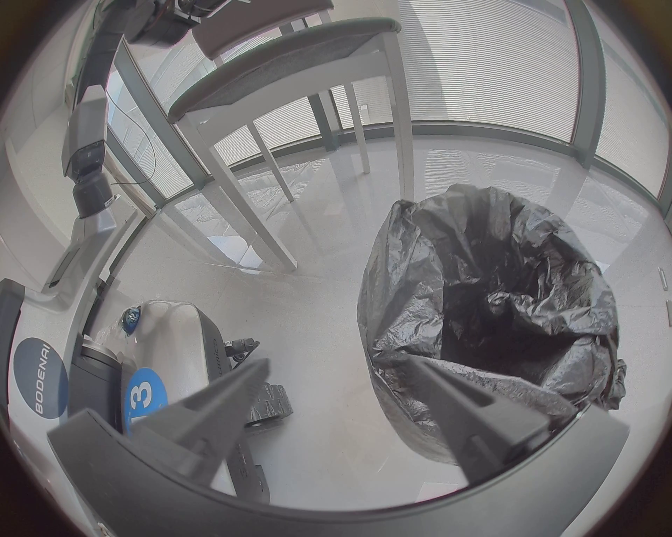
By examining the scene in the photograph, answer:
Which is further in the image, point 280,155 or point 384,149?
point 280,155

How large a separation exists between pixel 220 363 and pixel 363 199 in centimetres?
57.4

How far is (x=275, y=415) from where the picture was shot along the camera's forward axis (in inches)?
8.65

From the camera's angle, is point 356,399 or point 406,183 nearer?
point 356,399

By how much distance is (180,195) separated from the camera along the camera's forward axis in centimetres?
160.0

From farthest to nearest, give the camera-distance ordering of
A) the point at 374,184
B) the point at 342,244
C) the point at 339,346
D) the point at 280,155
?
the point at 280,155 → the point at 374,184 → the point at 342,244 → the point at 339,346

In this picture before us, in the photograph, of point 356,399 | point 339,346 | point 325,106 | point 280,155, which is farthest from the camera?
point 280,155

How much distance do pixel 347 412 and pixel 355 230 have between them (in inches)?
17.23

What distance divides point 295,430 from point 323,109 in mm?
1200

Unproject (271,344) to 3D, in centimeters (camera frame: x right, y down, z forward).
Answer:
(-15.1, 17.6, 38.8)

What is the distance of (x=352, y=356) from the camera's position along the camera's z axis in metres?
0.324

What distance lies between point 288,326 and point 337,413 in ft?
0.702

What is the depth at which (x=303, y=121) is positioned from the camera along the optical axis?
865 mm

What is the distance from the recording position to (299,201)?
680 millimetres

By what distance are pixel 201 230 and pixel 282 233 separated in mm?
635

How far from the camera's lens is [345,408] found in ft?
0.886

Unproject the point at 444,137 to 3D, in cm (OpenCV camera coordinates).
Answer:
(53.6, -64.8, 68.7)

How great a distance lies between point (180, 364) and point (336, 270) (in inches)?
14.34

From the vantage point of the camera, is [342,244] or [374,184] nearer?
[342,244]

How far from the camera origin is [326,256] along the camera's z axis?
485 mm

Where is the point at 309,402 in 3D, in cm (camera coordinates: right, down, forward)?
(-5.0, 25.3, 29.3)

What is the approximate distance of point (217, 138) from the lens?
0.213 m

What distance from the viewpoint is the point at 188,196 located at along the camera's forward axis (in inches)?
56.40
